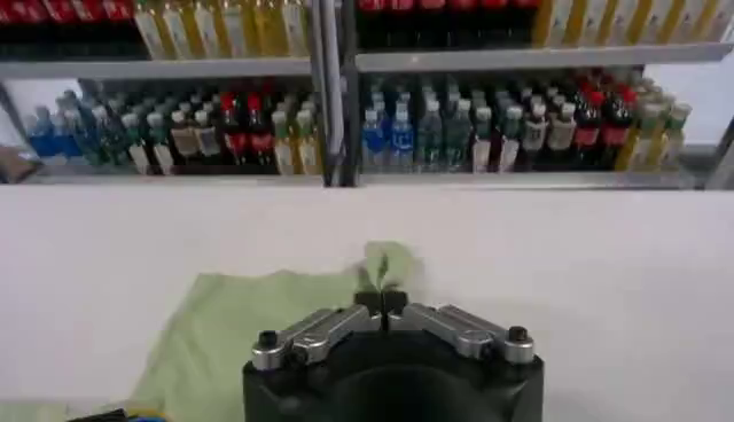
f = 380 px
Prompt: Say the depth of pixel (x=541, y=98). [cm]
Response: 106.9

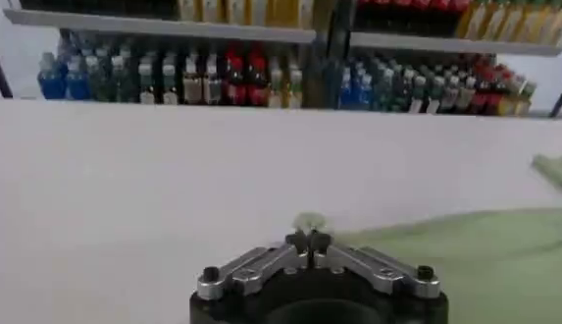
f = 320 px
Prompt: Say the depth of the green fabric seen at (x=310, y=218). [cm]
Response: 26.9

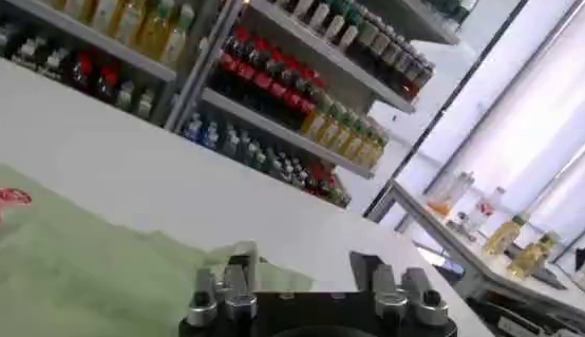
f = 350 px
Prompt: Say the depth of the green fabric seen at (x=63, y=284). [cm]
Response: 23.1

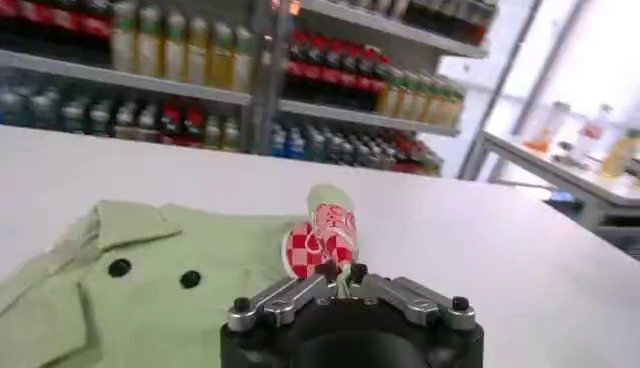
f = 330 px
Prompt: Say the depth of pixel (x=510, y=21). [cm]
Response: 205.7

